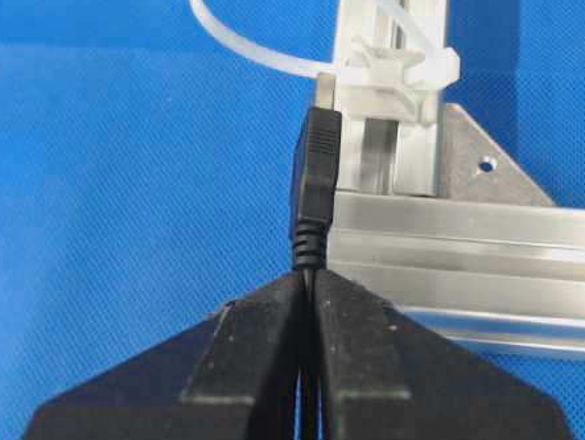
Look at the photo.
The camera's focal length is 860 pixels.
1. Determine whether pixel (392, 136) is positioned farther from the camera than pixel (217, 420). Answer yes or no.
Yes.
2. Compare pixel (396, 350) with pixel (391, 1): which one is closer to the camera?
Pixel (396, 350).
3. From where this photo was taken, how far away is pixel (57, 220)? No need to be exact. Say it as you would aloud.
Twenty-four centimetres.
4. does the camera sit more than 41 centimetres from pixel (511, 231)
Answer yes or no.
No.
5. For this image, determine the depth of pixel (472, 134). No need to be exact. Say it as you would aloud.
Twenty-two centimetres.
